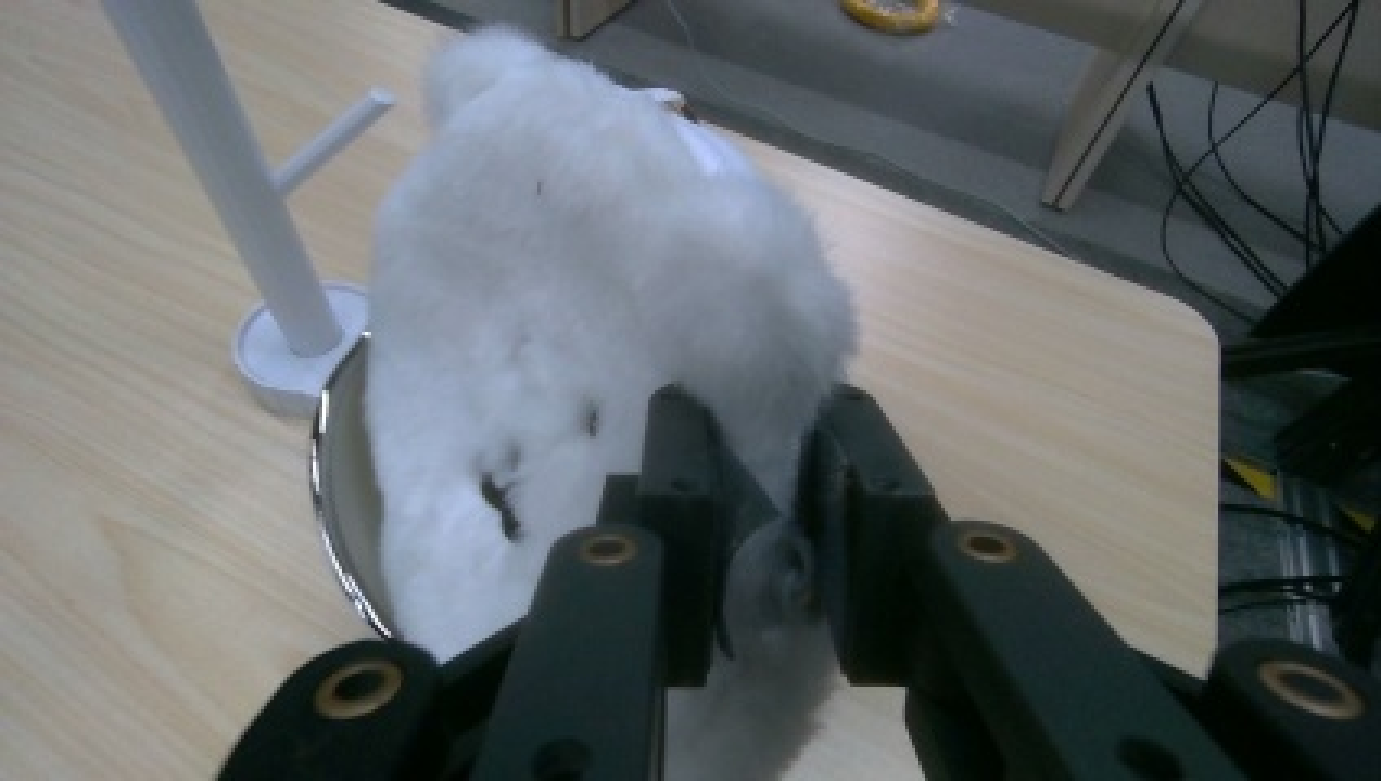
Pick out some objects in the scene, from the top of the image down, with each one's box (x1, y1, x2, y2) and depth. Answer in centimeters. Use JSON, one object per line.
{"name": "white mug stand", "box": [104, 0, 394, 417], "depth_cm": 27.0}
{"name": "round metal-rimmed plate", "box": [309, 332, 394, 638], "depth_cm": 16.3}
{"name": "black cable", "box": [1218, 576, 1345, 602], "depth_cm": 104.1}

